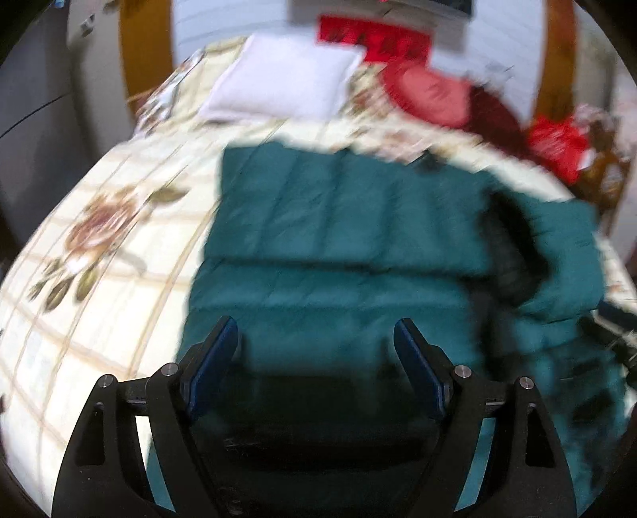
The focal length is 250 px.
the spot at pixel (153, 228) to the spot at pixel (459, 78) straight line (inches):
48.1
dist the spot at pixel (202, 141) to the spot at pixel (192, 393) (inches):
20.9
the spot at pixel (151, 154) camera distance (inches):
16.4
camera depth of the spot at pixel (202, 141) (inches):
17.6
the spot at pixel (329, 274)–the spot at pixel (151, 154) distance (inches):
19.9
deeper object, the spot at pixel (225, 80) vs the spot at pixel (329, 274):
spot at pixel (225, 80)
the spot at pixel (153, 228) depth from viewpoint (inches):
10.1
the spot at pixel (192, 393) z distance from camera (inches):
2.5
